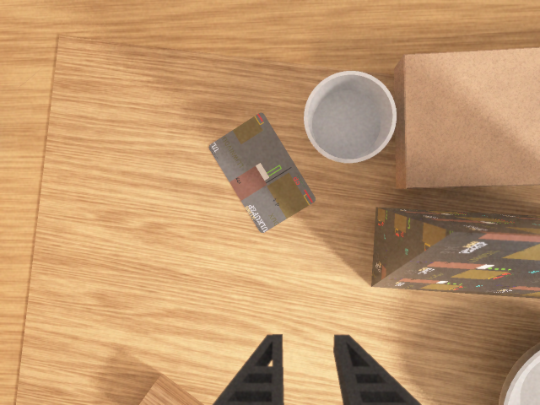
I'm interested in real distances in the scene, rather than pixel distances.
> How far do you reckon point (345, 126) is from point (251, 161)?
about 0.082 m
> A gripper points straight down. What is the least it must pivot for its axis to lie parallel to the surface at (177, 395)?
about 1°
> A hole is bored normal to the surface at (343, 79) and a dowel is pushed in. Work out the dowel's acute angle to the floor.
about 4°
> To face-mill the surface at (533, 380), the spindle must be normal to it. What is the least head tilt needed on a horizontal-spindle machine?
about 90°
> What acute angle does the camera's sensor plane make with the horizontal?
about 6°
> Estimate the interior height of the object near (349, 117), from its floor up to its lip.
about 0.037 m
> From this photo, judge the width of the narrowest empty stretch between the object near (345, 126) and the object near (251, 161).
about 0.022 m
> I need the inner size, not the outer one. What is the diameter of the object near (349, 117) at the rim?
about 0.060 m
